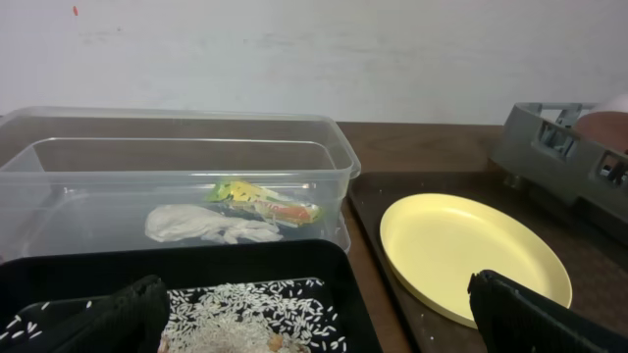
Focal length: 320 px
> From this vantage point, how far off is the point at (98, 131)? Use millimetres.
About 333 mm
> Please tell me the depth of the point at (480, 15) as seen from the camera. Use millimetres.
About 582 mm
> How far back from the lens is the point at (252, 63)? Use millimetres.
About 541 mm
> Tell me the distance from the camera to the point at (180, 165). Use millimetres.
About 369 mm
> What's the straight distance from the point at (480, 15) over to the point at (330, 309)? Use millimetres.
About 592 mm
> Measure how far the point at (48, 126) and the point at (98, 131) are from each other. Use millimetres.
About 44 mm
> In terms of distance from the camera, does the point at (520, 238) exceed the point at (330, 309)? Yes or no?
Yes
